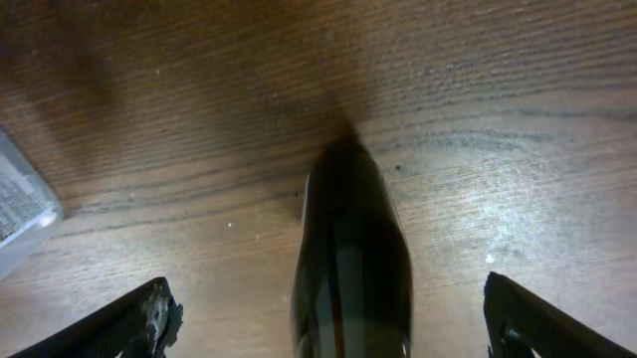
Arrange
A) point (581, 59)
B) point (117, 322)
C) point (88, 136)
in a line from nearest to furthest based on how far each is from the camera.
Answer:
1. point (117, 322)
2. point (581, 59)
3. point (88, 136)

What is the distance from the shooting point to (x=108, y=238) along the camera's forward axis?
0.543 ft

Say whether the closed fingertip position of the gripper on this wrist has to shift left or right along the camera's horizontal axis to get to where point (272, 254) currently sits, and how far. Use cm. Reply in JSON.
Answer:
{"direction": "left", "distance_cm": 2.2}

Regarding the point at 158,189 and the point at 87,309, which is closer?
the point at 158,189

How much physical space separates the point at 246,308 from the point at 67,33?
0.155m

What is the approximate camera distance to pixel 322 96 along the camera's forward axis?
0.424 feet

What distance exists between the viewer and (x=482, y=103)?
0.128 m

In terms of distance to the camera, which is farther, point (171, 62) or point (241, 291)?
point (241, 291)

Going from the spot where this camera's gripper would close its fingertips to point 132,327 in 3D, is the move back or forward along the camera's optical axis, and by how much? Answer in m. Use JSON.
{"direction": "back", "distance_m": 0.018}

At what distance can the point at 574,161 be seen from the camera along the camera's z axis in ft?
0.453

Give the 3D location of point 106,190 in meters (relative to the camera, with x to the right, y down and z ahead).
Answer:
(-0.099, 0.006, 0.152)

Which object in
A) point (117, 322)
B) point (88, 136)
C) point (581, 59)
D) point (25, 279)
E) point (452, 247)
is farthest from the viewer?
point (25, 279)

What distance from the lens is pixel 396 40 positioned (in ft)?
0.390

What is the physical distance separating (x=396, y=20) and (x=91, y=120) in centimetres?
13.1

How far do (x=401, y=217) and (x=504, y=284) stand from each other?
7.0cm

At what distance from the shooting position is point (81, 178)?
150 mm

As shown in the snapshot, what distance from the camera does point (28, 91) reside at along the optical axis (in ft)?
0.433

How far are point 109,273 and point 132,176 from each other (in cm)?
6.8

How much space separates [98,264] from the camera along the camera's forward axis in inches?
6.85

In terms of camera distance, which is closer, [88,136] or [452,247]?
[88,136]

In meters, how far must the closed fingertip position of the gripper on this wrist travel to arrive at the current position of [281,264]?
0.077

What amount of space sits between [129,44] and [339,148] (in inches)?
3.61

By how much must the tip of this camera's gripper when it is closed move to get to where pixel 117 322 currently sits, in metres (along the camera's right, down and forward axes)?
(-0.044, -0.003, -0.023)

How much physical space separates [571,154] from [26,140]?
23.8cm

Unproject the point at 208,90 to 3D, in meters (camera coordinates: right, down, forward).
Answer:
(-0.043, -0.035, 0.130)

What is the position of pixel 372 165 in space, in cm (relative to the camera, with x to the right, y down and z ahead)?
(2.4, -0.5, 13.4)

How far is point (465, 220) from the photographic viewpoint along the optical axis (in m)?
0.153
